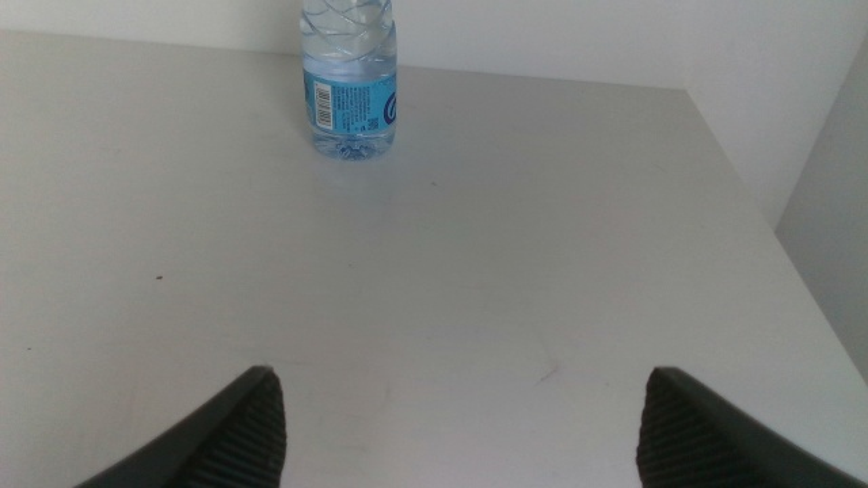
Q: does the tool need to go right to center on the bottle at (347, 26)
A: No.
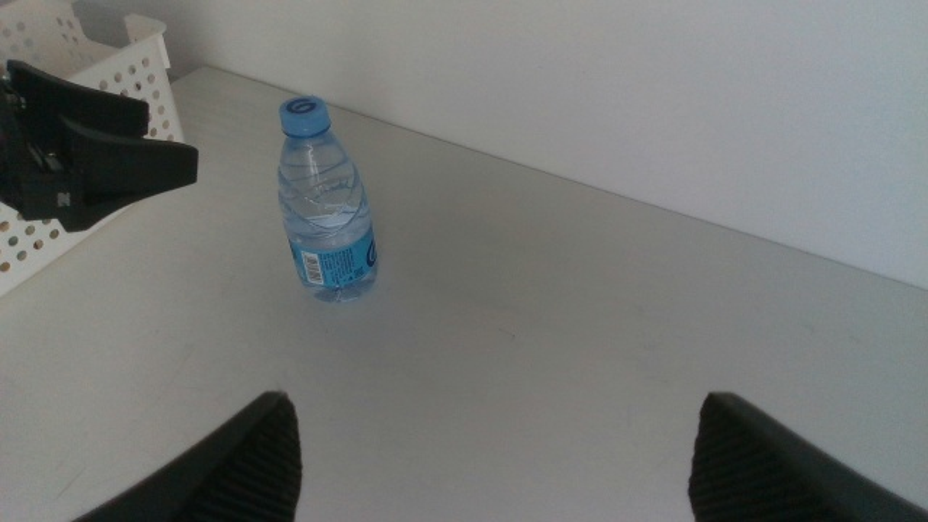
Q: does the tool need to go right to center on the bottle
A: No.
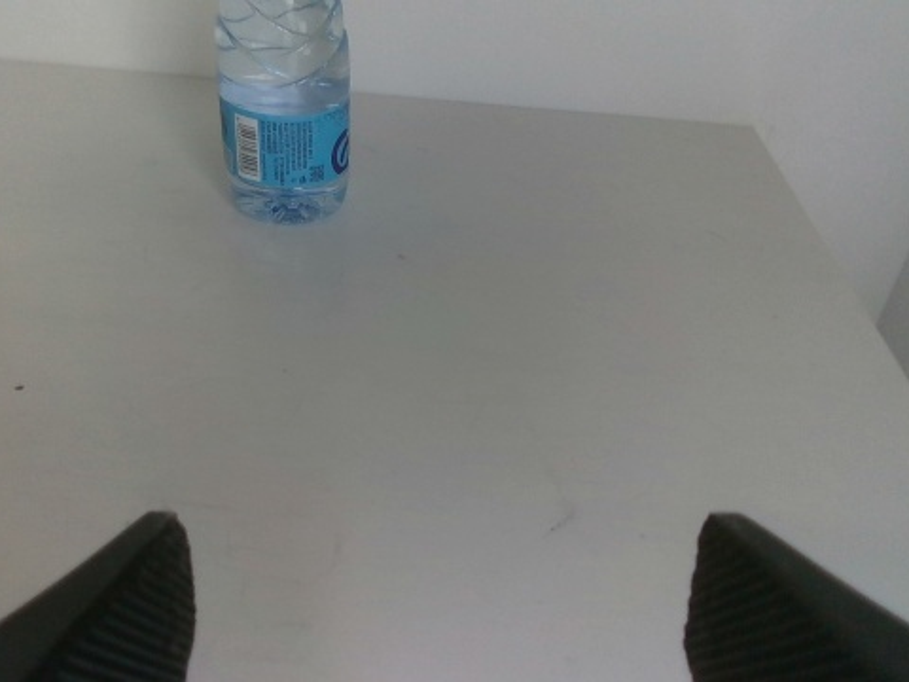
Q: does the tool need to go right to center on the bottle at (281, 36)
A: No.
